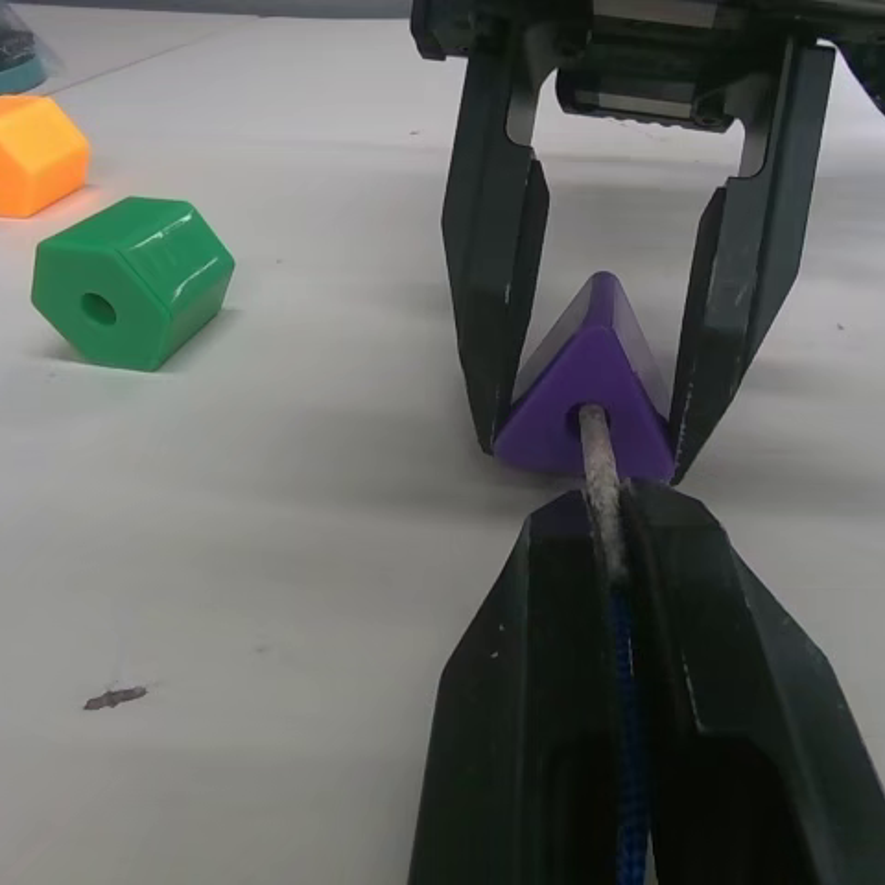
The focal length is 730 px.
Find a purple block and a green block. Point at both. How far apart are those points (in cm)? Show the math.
Purple block: pixel (589, 377), depth ≈ 11.6 cm
Green block: pixel (129, 281), depth ≈ 14.6 cm
Gap across the image ≈ 9.4 cm
Depth gap = 14.6 − 11.6 = 3.0 cm
Distance = √(gap across the image² + depth gap²) = √(9.4² + 3.0²) = 9.9 cm
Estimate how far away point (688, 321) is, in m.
0.123
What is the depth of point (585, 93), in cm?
14.5
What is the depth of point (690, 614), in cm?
6.9
